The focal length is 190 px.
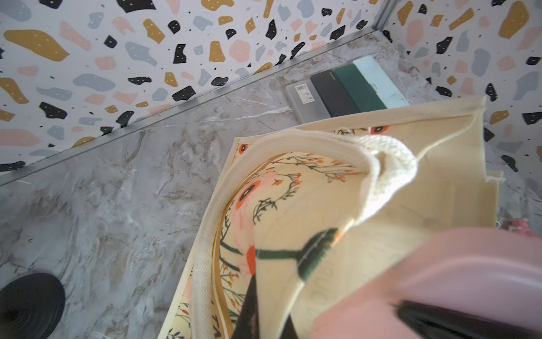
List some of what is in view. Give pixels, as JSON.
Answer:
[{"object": "loop handle", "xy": [390, 167]}, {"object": "pink case", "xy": [439, 278]}]

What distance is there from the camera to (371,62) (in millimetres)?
532

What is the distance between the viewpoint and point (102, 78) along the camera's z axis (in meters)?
0.369

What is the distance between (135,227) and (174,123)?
0.236 meters

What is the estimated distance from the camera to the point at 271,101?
50.2cm

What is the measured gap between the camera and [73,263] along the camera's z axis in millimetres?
356

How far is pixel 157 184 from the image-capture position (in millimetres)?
413

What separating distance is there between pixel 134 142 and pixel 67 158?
0.147 m

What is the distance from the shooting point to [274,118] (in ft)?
1.594

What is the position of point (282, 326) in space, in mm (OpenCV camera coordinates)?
(5, 50, 67)

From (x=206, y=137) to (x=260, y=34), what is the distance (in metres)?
0.276

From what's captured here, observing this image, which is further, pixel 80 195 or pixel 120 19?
pixel 80 195

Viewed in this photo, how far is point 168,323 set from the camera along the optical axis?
1.056 feet

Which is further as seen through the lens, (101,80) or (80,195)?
(80,195)

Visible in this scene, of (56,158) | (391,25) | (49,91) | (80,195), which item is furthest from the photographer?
(391,25)

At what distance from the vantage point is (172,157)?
0.436m

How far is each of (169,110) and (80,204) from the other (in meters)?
0.267

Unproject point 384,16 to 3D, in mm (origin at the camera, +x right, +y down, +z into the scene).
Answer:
(378, -488, 617)
